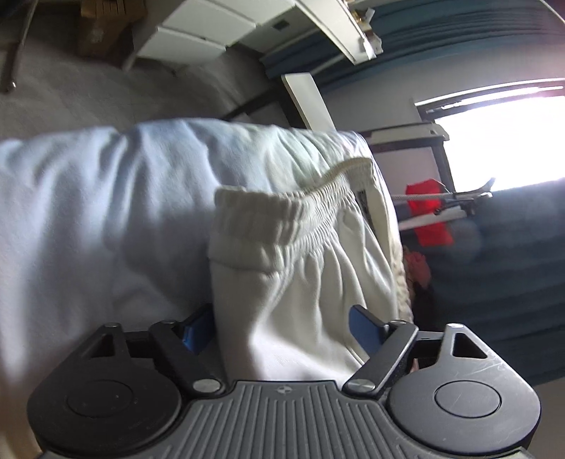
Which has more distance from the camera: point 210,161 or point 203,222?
point 210,161

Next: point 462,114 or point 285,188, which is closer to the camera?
point 285,188

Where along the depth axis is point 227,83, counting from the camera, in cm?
130.8cm

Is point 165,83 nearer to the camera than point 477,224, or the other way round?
point 165,83

